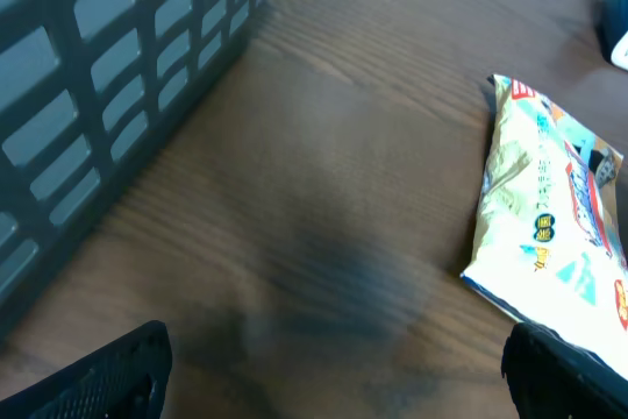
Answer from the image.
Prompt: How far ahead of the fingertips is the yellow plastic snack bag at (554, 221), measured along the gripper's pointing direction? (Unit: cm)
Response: 12.1

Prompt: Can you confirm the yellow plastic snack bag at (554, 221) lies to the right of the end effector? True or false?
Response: true

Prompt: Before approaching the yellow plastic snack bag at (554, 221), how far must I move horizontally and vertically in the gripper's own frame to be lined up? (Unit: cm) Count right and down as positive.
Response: (12.7, 2.9)

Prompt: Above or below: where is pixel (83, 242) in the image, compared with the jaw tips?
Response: above

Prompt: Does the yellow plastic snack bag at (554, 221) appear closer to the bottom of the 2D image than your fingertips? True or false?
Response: false

